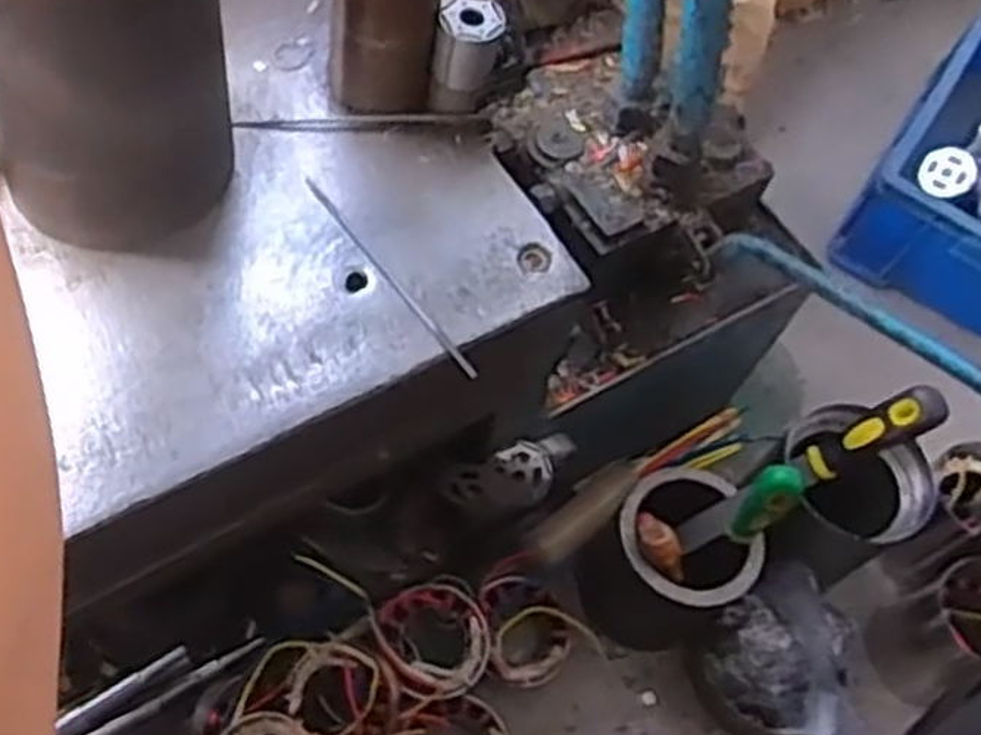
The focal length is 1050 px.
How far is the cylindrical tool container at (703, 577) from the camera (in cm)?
88.5
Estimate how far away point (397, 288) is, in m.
0.586
